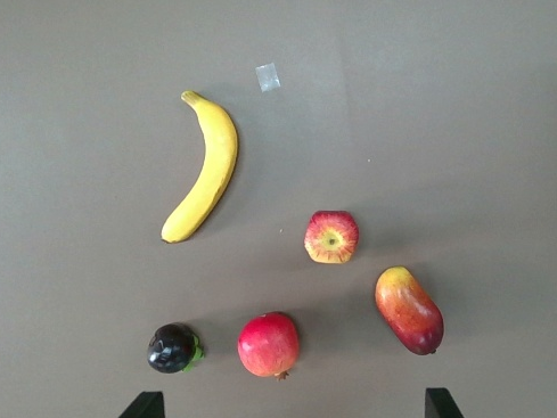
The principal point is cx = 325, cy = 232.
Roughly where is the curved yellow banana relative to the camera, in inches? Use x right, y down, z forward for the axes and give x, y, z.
[-6.6, -0.8, 21.3]

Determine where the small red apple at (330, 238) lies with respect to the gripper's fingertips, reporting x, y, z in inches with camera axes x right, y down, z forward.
[0.6, -2.2, 13.9]

